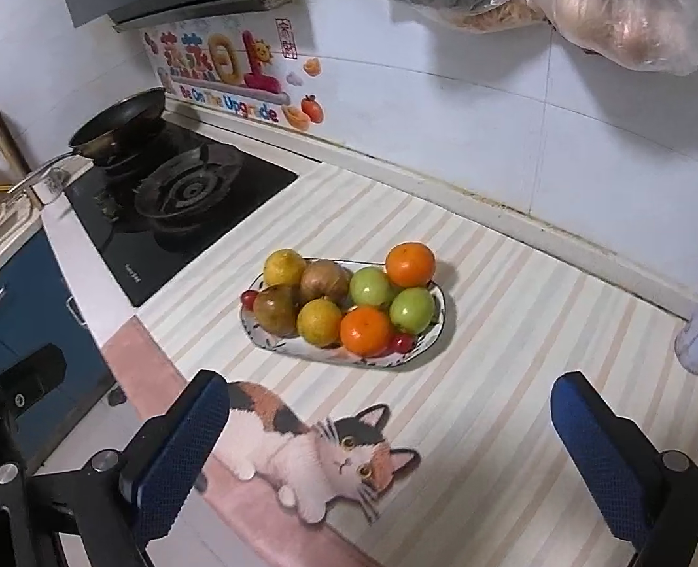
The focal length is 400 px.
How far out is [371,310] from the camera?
0.49m

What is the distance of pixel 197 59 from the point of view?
88.8 centimetres

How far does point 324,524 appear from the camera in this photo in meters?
0.38

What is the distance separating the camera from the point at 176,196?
0.79 metres

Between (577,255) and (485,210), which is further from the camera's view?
(485,210)

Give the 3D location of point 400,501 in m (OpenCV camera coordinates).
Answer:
(0.049, 0.235, 0.387)

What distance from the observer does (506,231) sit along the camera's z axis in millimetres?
593

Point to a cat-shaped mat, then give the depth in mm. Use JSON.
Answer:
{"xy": [320, 450], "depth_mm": 441}

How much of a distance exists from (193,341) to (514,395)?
0.45 metres

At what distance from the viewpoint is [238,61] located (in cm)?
77.6

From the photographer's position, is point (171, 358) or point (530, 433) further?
point (171, 358)

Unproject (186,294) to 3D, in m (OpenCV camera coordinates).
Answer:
(-0.271, 0.021, 0.634)

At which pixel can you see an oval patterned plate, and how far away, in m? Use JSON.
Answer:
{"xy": [435, 332], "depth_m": 0.487}

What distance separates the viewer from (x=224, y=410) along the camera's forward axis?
0.12 m

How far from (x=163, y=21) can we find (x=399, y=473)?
3.168 ft

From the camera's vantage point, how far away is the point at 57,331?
3.815 ft

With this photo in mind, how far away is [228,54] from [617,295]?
0.91m

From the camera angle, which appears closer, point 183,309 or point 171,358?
point 171,358

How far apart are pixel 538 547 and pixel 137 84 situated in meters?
1.54
